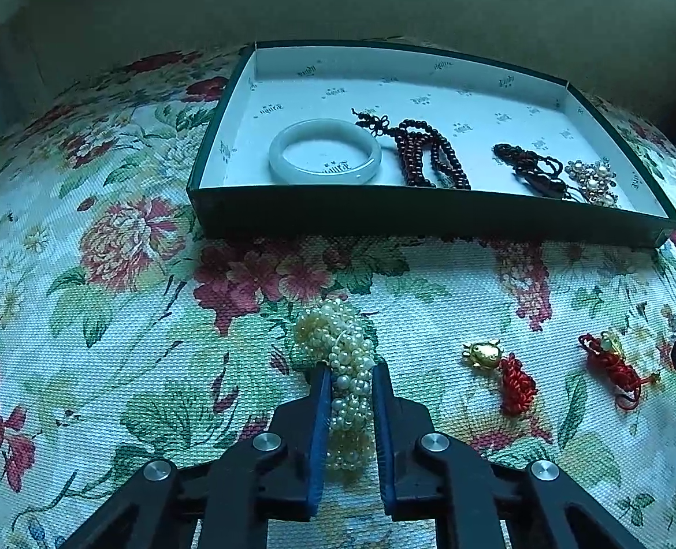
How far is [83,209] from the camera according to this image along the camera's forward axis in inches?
7.50

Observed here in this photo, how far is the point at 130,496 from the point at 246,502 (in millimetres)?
25

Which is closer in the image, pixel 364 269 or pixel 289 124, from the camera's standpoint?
pixel 364 269

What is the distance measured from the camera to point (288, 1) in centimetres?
38.9

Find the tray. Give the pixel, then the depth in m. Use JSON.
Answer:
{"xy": [411, 213], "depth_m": 0.168}

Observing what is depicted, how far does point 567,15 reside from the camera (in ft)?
1.246

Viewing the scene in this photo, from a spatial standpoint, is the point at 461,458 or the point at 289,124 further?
the point at 289,124

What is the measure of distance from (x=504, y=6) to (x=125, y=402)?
25.27 inches

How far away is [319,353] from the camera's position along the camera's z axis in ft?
0.407

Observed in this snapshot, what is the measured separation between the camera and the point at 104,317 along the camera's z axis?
14.9cm

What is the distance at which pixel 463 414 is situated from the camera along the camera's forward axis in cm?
13.3

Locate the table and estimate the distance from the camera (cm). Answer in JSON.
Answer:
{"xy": [64, 236], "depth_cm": 17.6}

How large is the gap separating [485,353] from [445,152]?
0.439 feet

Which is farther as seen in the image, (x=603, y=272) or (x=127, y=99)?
(x=127, y=99)

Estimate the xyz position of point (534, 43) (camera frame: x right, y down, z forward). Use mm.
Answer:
(320, -390, 434)

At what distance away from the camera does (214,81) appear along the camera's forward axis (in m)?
0.324

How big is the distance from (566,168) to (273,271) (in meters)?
0.240

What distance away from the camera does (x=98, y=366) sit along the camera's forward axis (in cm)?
13.5

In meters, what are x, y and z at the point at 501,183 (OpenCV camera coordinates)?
(0.109, -0.062, 0.217)
